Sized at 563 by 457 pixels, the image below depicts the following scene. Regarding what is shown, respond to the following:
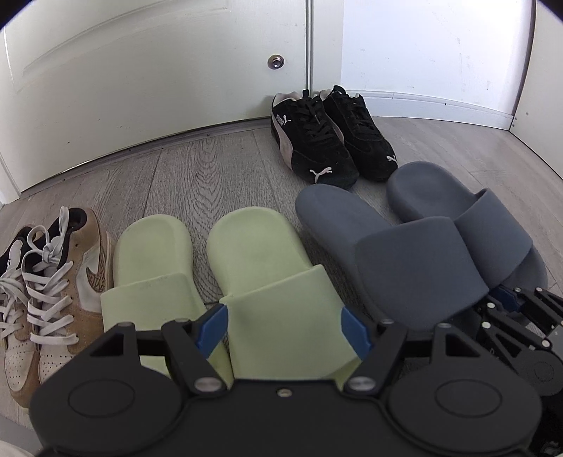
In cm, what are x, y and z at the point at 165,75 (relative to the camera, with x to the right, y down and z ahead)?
(-23.4, -32.6, 38.4)

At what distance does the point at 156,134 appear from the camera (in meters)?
0.47

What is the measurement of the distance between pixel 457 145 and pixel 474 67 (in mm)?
296

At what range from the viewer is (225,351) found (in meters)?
0.20

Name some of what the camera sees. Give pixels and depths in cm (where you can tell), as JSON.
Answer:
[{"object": "white door", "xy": [141, 70], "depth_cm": 35.9}, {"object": "grey slides", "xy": [415, 264]}]

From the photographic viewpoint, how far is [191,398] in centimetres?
5.4

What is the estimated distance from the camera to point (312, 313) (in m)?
0.18

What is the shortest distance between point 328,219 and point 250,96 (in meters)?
0.38

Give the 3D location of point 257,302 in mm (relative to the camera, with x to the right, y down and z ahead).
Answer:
(-20, 40, 173)

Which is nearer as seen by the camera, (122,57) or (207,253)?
(207,253)

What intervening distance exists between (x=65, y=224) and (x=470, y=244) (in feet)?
1.28

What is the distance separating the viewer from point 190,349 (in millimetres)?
74

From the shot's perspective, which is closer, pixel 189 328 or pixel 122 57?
pixel 189 328

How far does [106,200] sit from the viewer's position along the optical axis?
0.37 m

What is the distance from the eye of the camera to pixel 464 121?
598mm

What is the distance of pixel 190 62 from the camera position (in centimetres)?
38.3

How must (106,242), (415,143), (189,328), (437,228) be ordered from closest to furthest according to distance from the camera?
(189,328), (437,228), (106,242), (415,143)

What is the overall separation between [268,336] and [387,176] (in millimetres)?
310
